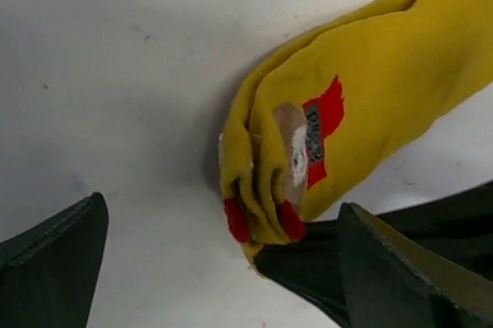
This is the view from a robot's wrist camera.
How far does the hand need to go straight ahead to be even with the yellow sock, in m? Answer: About 0.098 meters along the axis.
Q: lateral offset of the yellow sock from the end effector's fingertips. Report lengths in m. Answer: Maybe 0.086 meters right.
